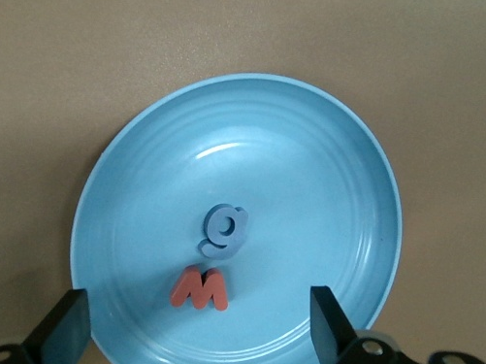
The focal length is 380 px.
Q1. Work out how much the end effector should move sideways and vertically to point at the round shallow blue plate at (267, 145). Give it in cm. Format: JSON Use signs: + is right and up.
A1. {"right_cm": 3.8, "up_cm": 5.8}

Q2. How far does the TCP still need to travel forward to reach the level of the round shallow blue plate, in cm? Format: JSON
A2. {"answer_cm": 7.6}

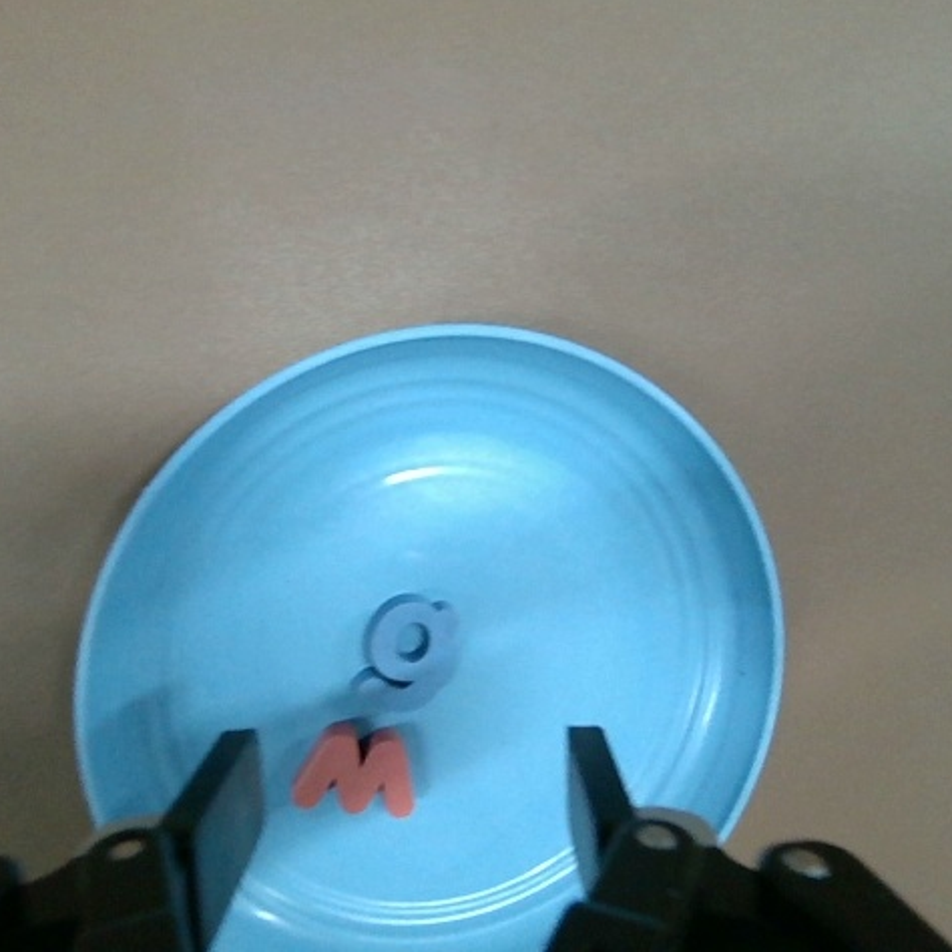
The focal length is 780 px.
Q3. Work out how much the end effector should move sideways and vertically to point at the round shallow blue plate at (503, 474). Give it in cm. Format: JSON Positive means right and up.
A3. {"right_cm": 2.3, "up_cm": 5.1}

Q4. How far does the TCP still need to travel forward to reach the level of the round shallow blue plate, in cm? Format: JSON
A4. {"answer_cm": 7.3}

